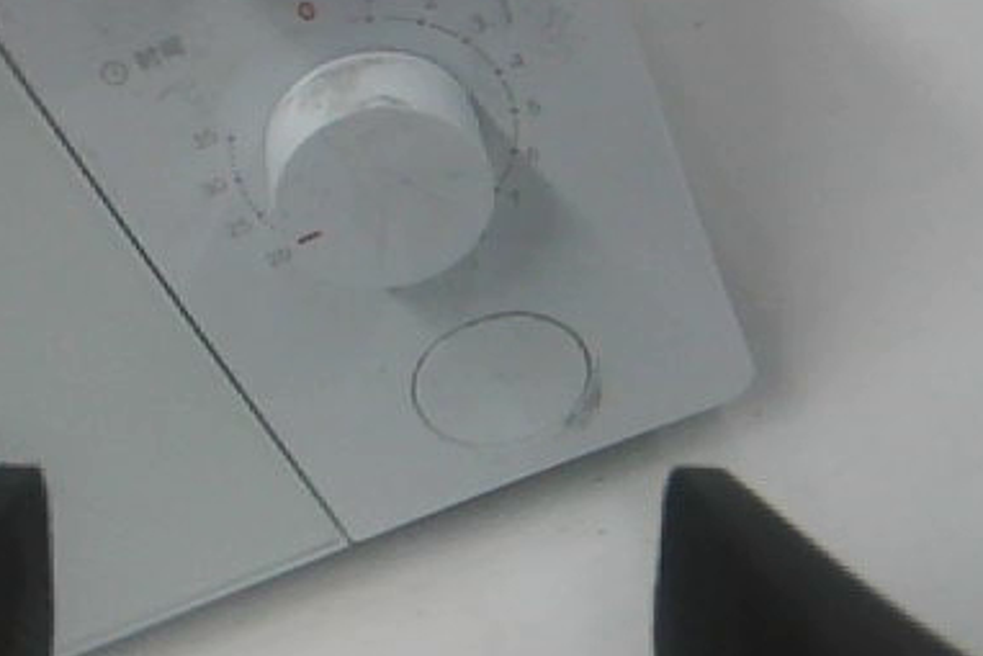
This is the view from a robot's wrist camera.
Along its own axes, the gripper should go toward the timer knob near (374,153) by 0.5cm right and 1.0cm up.
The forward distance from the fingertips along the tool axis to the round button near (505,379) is 12.6cm.
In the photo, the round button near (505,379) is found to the right of the gripper.
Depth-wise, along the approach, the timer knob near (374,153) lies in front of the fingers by 9.1cm.
